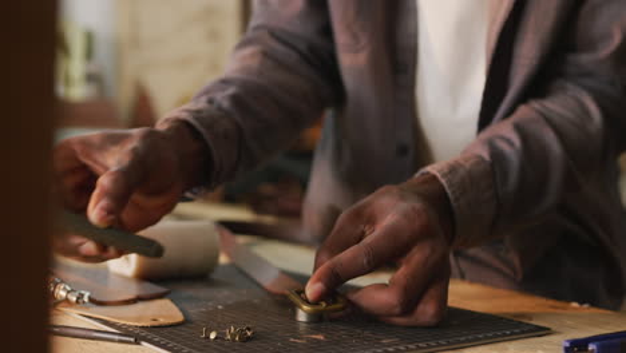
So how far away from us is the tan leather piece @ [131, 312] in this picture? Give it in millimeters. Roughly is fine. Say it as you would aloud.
one thousand thirty-five millimetres
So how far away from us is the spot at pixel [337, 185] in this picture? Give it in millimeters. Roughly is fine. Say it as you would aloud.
one thousand four hundred ninety-one millimetres
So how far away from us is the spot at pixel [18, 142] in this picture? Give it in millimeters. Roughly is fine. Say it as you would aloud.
six hundred six millimetres
